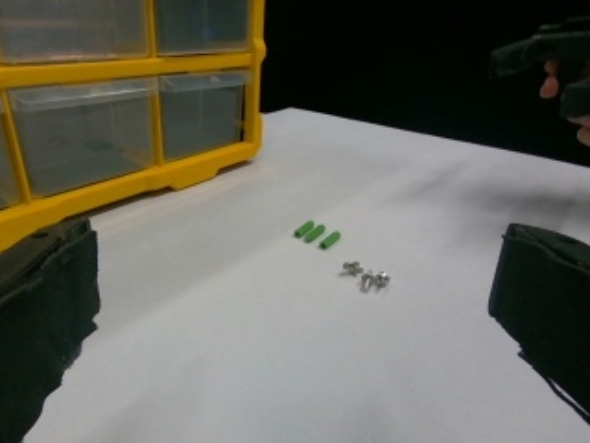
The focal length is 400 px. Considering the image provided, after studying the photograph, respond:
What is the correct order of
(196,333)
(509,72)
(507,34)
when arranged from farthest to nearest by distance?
(507,34) > (509,72) > (196,333)

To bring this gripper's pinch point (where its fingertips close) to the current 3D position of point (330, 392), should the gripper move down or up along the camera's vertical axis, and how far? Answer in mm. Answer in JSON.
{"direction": "down", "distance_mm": 74}

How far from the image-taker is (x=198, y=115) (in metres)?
0.39

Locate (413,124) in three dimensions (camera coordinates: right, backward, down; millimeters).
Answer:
(191, -671, -157)

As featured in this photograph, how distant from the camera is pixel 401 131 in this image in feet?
2.15

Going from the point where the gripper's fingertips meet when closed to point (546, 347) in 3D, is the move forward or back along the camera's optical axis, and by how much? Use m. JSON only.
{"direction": "back", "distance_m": 0.030}

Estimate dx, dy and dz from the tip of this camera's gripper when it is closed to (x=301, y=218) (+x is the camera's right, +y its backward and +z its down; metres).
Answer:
(0.006, -0.237, -0.009)

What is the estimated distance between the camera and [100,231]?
0.29m

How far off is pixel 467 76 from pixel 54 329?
2.178 ft

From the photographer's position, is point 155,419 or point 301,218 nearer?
point 155,419

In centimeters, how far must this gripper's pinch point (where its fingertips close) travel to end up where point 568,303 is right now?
6.2

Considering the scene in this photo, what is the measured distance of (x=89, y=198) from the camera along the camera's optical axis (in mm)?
307

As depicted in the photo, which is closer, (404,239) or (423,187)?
(404,239)

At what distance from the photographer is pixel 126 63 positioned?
300 mm

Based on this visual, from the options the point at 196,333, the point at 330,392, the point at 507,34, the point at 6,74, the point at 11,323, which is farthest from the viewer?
the point at 507,34

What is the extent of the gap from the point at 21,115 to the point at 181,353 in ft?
0.65

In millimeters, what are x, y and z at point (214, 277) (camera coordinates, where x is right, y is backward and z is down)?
(-53, -259, 37)

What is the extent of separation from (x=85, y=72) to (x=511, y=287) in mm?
299

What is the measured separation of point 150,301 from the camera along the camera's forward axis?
0.757 ft

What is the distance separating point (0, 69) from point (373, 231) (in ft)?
0.96

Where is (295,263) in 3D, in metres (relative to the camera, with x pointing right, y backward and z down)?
(0.000, -0.286, 0.030)

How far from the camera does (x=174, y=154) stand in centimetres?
37.6

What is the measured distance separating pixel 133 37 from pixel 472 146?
489 mm

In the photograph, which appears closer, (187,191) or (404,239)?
(404,239)

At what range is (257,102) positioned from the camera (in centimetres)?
43.8

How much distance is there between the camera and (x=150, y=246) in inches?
11.26

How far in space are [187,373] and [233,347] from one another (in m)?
0.03
